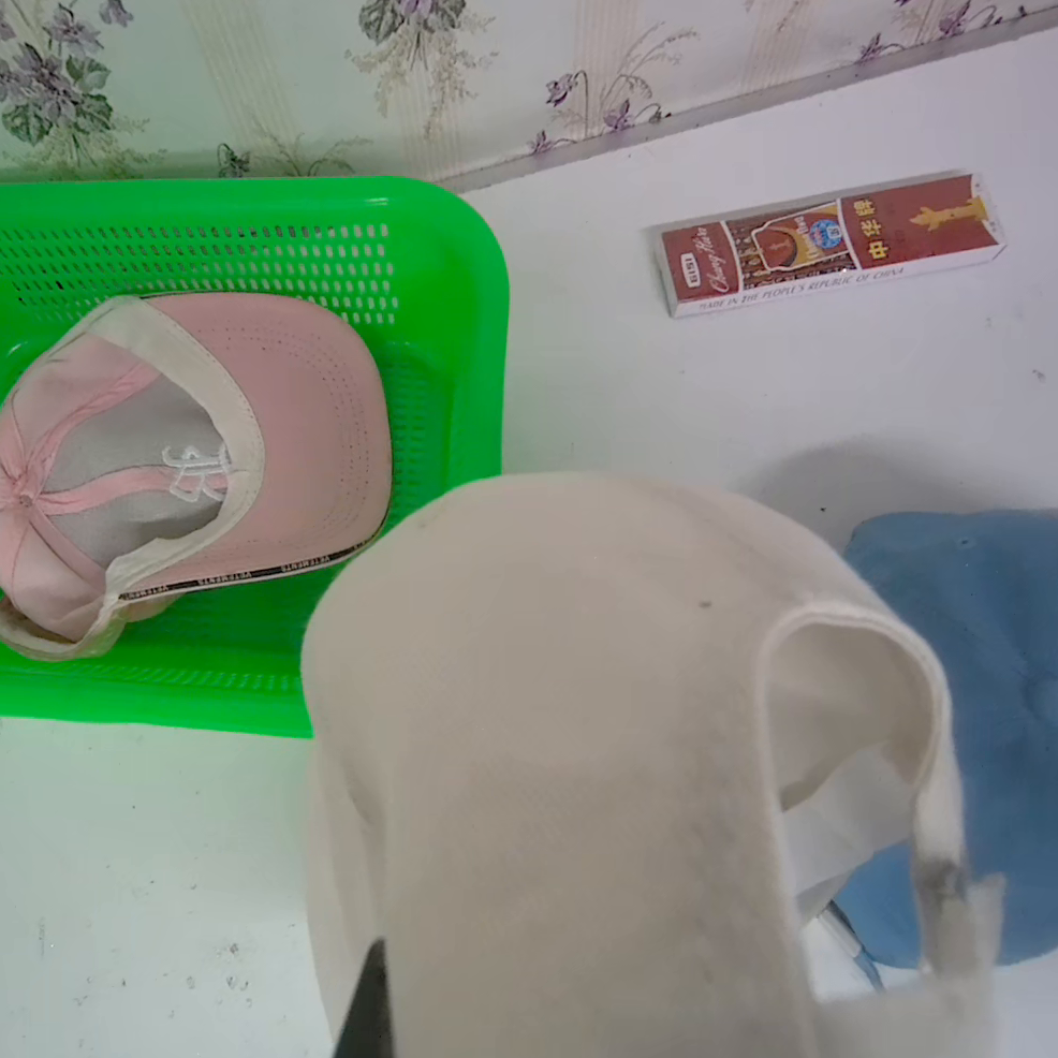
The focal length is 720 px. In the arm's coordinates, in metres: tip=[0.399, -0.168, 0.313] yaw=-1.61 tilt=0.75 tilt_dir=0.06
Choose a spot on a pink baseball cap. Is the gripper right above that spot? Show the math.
Pink baseball cap: at (182, 456)
Where the gripper would land: (483, 830)
Gap right in the picture ≈ -0.174 m
Gap up in the picture ≈ 0.198 m
Picture right, in the arm's axes = (cos(yaw), sin(yaw)) = (cos(-1.61), sin(-1.61)) = (-0.039, -0.999)
Picture up, in the arm's axes = (-sin(yaw), cos(yaw)) = (0.999, -0.039)
Move = gap right × picture right + gap up × picture up = -0.174 × (-0.039, -0.999) + 0.198 × (0.999, -0.039) = (0.205, 0.166) m
Goal = tip + move = (0.399, -0.168) + (0.205, 0.166) = (0.604, -0.002) m
Distance to move = √(0.205² + 0.166²) = 0.264 m
Lined up (within 0.02 m)? 0.264 ≥ 0.02, so no
